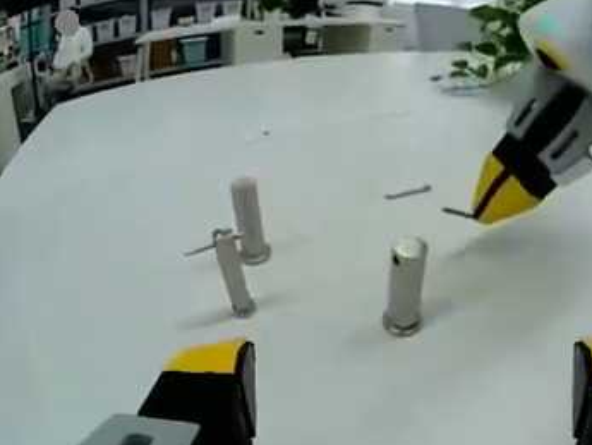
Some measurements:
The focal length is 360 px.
So how far away from us is the pins at pixel (407,287) in this picture?
Answer:
About 0.196 m.
how far is it the pins at pixel (407,287) to point (122,220)
Answer:
About 0.291 m.
In this photo, does point (520,265) lie less than 0.6 m from the point the shot was taken from?
Answer:
Yes.
How far are point (520,265) and point (134,38) from each other?
Answer:
About 5.171 m.
